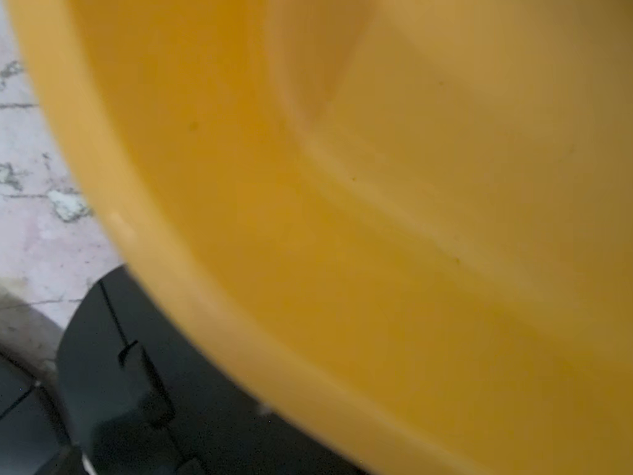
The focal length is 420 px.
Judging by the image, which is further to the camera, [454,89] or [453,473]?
[454,89]

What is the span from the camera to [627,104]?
0.097 metres

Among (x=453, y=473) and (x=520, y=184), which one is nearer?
(x=453, y=473)

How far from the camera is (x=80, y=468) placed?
0.288 ft

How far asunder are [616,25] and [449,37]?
33mm

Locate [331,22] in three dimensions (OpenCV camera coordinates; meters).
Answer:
(0.003, -0.043, 0.091)

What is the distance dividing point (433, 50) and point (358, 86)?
1.7 cm

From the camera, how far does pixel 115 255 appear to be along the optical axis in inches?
4.08

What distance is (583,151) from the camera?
0.098 m

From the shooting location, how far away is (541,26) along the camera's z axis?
93 millimetres

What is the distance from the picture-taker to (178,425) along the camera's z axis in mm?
85

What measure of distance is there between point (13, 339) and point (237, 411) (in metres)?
0.073

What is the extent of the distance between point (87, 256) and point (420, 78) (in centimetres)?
9.1

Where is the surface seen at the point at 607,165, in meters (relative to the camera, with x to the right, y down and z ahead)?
(0.063, -0.015, 0.099)

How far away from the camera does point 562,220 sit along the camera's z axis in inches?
3.99

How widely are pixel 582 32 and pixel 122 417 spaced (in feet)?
0.407

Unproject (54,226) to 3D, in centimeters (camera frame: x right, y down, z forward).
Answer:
(-6.9, -0.3, 10.2)

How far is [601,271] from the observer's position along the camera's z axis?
0.341 feet

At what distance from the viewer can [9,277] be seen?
10.4 centimetres

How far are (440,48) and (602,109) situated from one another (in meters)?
0.037
